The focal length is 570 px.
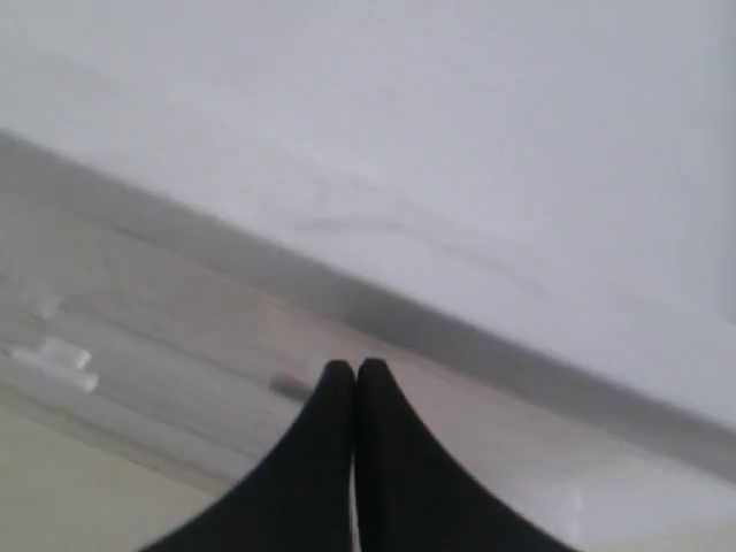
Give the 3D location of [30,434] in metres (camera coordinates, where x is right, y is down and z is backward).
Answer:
(-0.163, 0.087, -0.277)

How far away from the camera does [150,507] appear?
268mm

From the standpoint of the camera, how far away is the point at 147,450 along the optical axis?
282mm

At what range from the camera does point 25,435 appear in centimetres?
27.6

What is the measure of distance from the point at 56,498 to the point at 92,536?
0.025 m

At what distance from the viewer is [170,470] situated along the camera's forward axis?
278 millimetres

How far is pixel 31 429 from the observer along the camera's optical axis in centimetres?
27.8

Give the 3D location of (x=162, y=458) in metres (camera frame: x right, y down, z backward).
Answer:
(-0.100, 0.100, -0.281)

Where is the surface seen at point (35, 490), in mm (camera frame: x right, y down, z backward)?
(-153, 109, -264)

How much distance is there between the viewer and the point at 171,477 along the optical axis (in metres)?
0.277

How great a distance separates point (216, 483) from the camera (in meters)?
0.279

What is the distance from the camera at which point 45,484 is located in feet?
0.871

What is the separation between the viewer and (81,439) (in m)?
0.279
